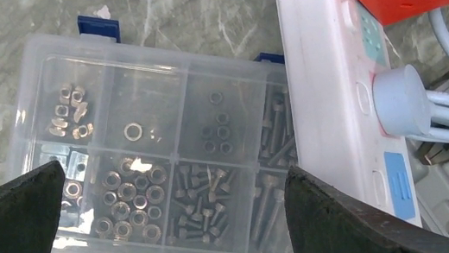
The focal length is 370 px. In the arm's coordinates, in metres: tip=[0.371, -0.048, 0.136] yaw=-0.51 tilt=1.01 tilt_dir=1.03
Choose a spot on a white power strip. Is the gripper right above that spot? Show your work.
White power strip: at (336, 55)
Where the gripper would land: (174, 172)
Gap right in the picture ≈ 0.073 m
Gap up in the picture ≈ 0.054 m
Picture right, in the arm's axes = (cos(yaw), sin(yaw)) = (cos(-0.51), sin(-0.51)) = (0.873, -0.488)
Picture up, in the arm's axes = (-sin(yaw), cos(yaw)) = (0.488, 0.873)
Move = gap right · picture right + gap up · picture up = 0.073 · (0.873, -0.488) + 0.054 · (0.488, 0.873) = (0.090, 0.012) m
Target = tip + move = (0.371, -0.048) + (0.090, 0.012) = (0.461, -0.036) m
Length of the move = √(0.090² + 0.012²) = 0.091 m
Lined up (within 0.02 m)? 0.091 ≥ 0.02, so no
